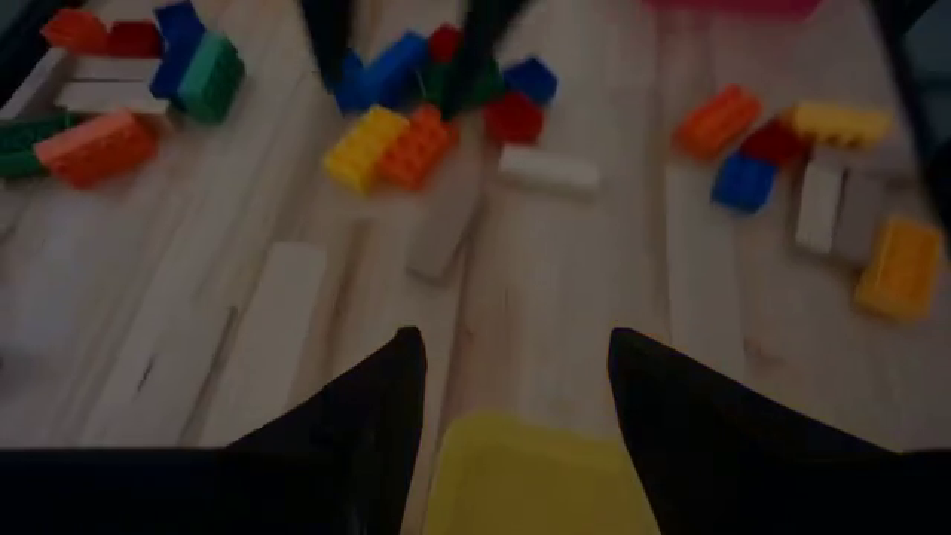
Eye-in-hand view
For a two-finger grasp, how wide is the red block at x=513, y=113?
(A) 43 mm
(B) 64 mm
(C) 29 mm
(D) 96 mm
(A) 43 mm

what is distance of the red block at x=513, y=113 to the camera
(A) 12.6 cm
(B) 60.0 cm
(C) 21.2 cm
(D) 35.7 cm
(D) 35.7 cm

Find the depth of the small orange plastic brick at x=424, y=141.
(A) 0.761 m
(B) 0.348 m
(B) 0.348 m

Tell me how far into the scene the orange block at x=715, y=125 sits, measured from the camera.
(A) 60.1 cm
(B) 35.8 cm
(B) 35.8 cm

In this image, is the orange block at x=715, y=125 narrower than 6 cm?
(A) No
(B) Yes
(B) Yes

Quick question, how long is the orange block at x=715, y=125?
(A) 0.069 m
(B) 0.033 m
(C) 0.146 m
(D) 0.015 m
(A) 0.069 m

